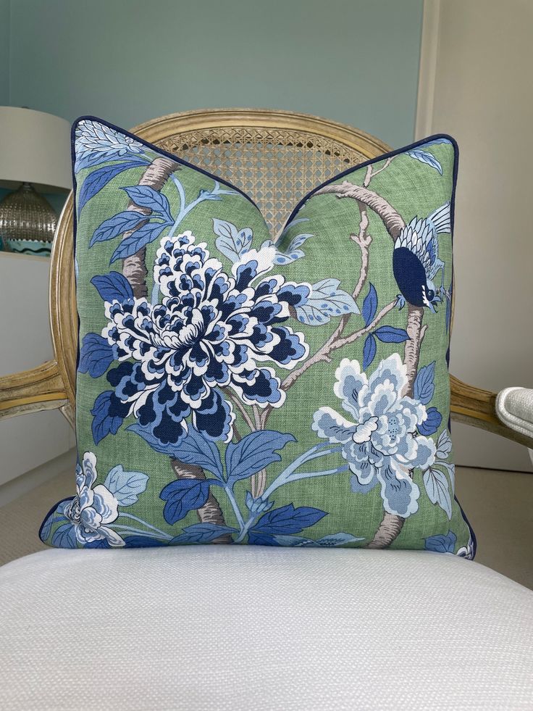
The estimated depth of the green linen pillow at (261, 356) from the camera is 93.5cm.
